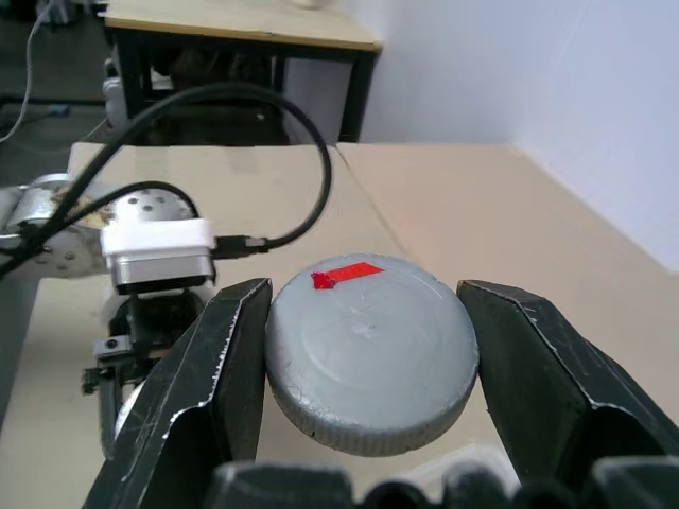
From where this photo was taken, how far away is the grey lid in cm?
8
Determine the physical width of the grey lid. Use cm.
4
